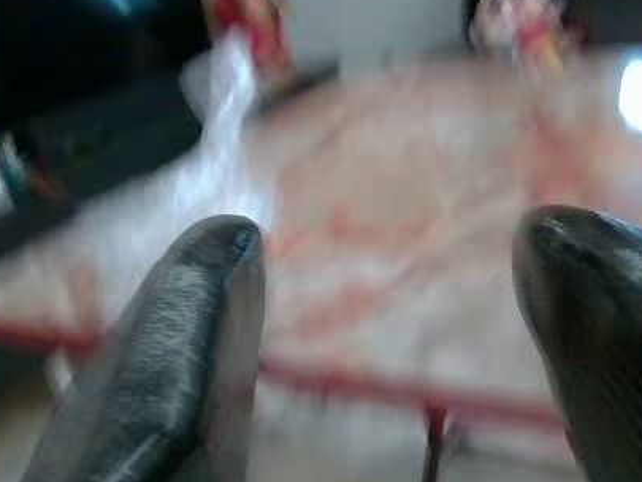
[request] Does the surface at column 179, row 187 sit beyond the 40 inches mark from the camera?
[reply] No.
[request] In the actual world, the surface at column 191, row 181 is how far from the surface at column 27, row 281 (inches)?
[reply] 6.4 inches.
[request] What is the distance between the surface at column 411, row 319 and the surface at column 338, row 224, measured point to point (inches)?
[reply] 6.2 inches.
